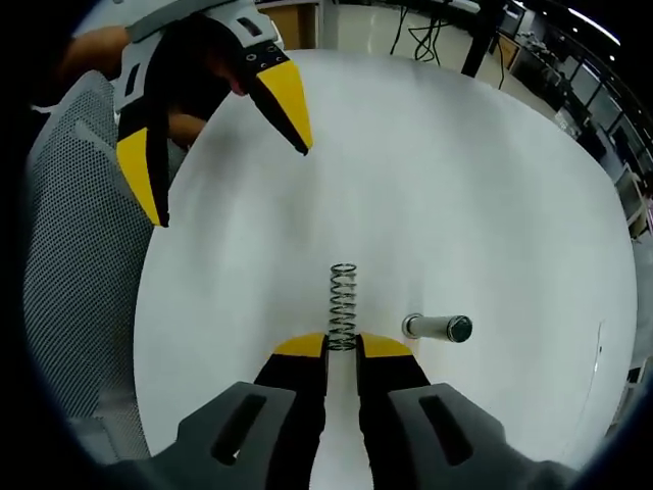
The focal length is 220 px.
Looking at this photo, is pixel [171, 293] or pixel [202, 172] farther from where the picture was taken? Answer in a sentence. In terms of distance to the camera, between pixel [171, 293] and pixel [202, 172] the larger belongs to pixel [202, 172].
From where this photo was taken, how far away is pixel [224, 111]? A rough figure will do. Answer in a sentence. In this image, the depth of pixel [224, 111] is roughly 203 mm.
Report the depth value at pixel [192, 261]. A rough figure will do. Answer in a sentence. Along the camera's viewing axis, pixel [192, 261] is 138 mm out.
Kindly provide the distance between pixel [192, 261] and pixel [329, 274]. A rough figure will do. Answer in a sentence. Pixel [329, 274] lies at a distance from pixel [192, 261] of about 104 mm.
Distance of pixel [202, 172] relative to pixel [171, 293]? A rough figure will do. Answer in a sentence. Taking depth into account, pixel [171, 293] and pixel [202, 172] are 113 mm apart.
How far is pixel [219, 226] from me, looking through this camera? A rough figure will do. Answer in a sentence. The distance between the camera and pixel [219, 226] comes out to 148 mm.
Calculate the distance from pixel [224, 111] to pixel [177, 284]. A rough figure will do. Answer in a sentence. From pixel [224, 111] to pixel [177, 284] it is 204 mm.
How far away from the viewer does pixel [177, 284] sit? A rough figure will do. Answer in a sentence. Pixel [177, 284] is at a depth of 131 mm.
